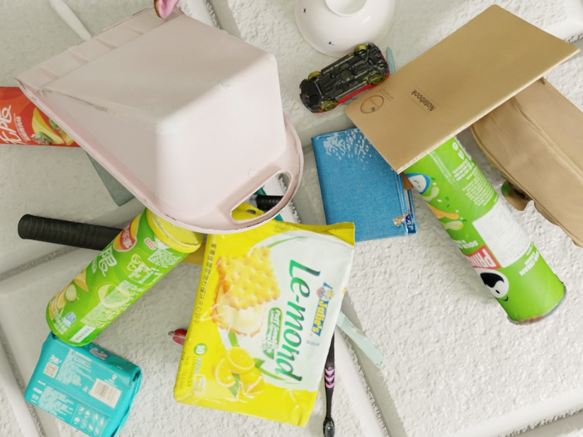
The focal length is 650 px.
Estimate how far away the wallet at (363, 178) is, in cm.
75.2
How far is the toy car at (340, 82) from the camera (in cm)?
75.4
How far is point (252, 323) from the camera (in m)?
0.684
